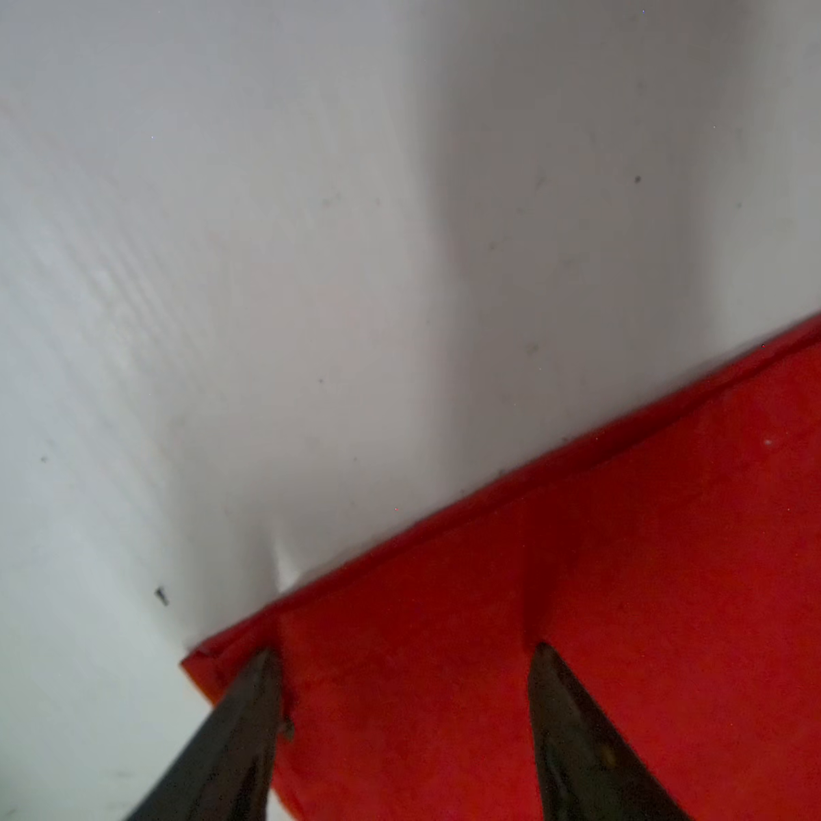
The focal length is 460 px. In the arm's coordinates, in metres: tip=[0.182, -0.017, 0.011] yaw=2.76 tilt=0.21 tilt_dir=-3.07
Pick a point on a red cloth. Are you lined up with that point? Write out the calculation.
Red cloth: pixel (780, 559)
Spot straight below the gripper: (397, 667)
Offset right in the picture ≈ 0.087 m
Offset up in the picture ≈ 0.012 m
Picture right, in the arm's axes = (cos(yaw), sin(yaw)) = (cos(2.76), sin(2.76)) = (-0.928, 0.372)
Picture up, in the arm's axes = (-sin(yaw), cos(yaw)) = (-0.372, -0.928)
Move = offset right × picture right + offset up × picture up = 0.087 × (-0.928, 0.372) + 0.012 × (-0.372, -0.928) = (-0.085, 0.021) m
New position = tip + move = (0.182, -0.017) + (-0.085, 0.021) = (0.097, 0.004) m
Length of the move = √((-0.085)² + 0.021²) = 0.088 m
Lined up (within 0.02 m)? 0.088 ≥ 0.02, so no
